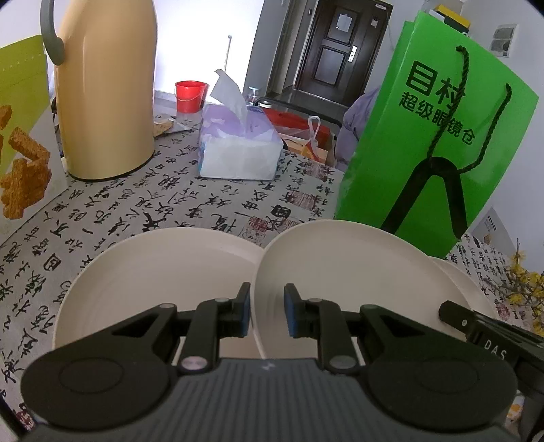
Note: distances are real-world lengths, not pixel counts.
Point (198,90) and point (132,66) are 2562 millimetres apart.
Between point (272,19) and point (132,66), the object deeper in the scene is point (272,19).
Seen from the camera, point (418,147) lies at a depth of 241 millimetres.
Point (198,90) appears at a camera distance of 2370 millimetres.
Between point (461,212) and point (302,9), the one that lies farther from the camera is point (302,9).
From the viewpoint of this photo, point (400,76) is 204 millimetres away.
